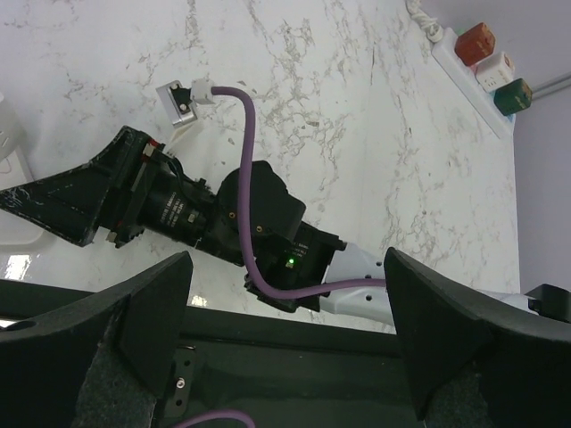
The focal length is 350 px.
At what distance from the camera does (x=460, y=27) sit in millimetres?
810

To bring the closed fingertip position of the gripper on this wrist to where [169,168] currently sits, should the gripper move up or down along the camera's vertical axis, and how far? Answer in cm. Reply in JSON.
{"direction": "up", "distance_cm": 6.2}

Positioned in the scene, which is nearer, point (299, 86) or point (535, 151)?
point (299, 86)

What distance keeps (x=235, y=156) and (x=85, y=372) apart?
0.412 m

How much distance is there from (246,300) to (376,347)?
0.785ft

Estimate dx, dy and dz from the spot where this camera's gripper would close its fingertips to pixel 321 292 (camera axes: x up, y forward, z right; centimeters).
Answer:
(-4.9, 15.9, 2.9)

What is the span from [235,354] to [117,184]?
25.1cm

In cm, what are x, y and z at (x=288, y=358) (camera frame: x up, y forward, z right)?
(-18.9, 45.9, -0.3)

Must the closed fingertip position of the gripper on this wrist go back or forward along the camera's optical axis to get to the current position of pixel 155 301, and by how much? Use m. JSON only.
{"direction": "back", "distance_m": 0.039}

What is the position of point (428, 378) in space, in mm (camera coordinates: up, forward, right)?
(-48, 102, 41)

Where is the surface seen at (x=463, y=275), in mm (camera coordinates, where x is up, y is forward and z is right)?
(-120, 699, 348)

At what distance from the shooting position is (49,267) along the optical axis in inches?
13.35

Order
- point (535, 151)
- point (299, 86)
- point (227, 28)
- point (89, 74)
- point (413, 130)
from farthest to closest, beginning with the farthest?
point (535, 151) → point (413, 130) → point (299, 86) → point (227, 28) → point (89, 74)

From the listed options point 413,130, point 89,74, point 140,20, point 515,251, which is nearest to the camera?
point 89,74

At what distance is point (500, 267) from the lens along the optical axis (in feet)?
2.564

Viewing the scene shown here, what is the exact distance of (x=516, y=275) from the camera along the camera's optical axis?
2.663 feet

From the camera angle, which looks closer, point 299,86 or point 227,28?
point 227,28

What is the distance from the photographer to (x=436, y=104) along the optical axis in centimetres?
74.8

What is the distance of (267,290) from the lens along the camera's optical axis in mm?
285

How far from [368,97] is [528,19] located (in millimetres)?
459

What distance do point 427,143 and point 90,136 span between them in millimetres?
599

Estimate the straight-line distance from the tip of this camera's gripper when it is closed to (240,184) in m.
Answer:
0.114

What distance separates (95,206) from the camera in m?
0.276

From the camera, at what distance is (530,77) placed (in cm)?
92.2

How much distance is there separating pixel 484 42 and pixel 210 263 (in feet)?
2.395

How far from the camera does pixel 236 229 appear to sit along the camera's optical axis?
0.267 m

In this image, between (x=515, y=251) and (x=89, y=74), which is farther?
(x=515, y=251)
